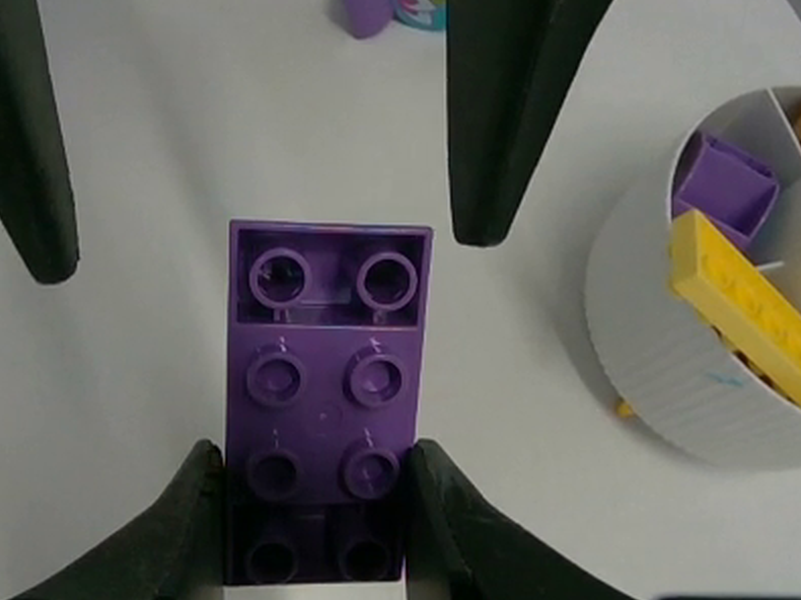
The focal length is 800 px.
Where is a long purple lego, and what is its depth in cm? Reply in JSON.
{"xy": [327, 296], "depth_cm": 13.4}
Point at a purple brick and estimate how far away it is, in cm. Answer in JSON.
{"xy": [722, 183], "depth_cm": 29.3}
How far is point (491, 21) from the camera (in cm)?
11.8
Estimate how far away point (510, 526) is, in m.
0.102
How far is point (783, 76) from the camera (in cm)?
44.8
